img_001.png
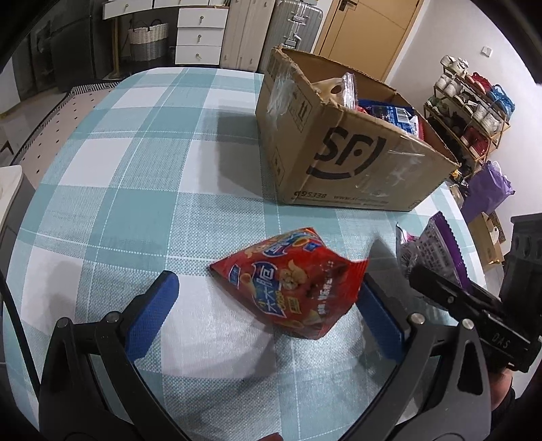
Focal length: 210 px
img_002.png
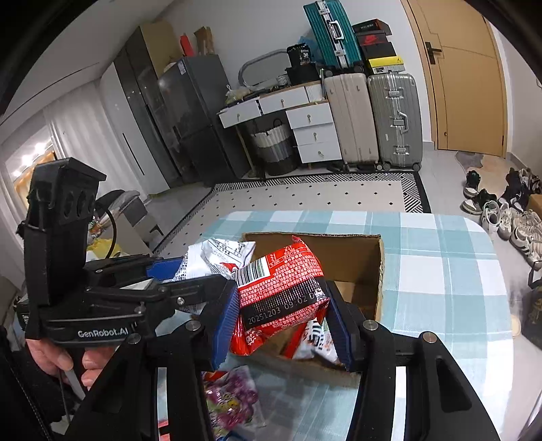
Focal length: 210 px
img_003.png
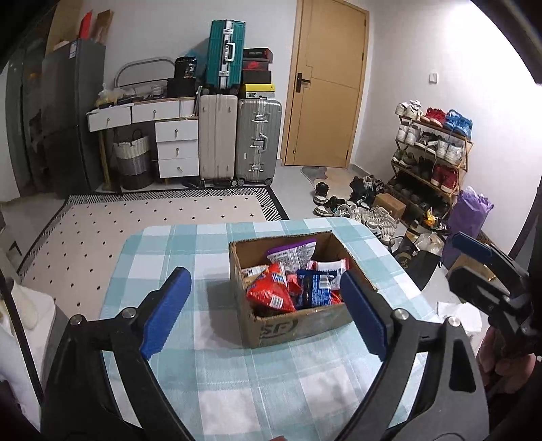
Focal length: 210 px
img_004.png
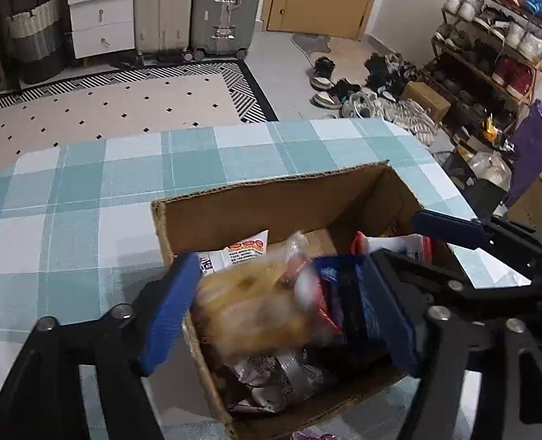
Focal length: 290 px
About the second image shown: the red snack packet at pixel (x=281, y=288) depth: 10 cm
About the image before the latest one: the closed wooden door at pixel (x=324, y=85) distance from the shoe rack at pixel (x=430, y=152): 137 cm
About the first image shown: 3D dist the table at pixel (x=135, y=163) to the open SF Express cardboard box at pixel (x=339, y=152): 19 cm
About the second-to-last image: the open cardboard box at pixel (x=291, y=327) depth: 26 cm
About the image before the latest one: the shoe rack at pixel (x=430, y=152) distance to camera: 112 cm
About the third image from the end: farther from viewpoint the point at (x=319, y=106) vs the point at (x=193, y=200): The point at (x=193, y=200)
